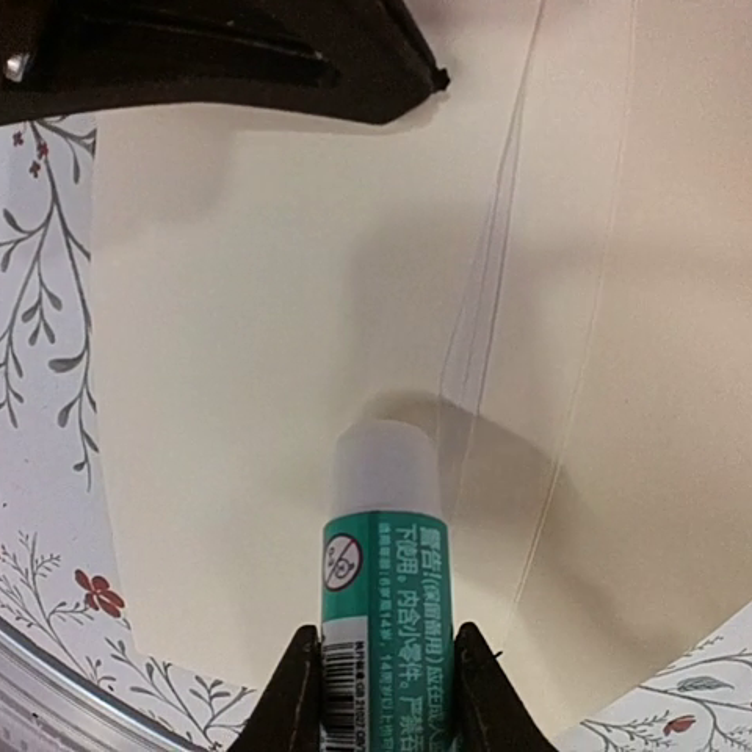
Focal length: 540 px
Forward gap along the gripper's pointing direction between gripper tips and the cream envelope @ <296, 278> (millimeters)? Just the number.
40
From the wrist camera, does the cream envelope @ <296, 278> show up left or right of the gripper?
left
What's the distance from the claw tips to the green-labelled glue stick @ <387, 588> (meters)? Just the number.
0.023
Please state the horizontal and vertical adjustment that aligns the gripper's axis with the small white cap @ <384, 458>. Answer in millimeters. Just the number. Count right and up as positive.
[-1, 33]
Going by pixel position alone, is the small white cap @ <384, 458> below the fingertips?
no
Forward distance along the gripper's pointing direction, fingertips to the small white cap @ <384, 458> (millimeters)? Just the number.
17
